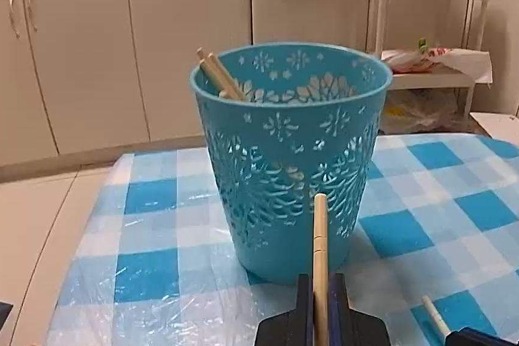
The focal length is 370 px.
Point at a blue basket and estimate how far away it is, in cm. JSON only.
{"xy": [302, 135], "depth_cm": 20.2}
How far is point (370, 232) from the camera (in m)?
0.347
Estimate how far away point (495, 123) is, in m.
0.961
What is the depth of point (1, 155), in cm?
105.0
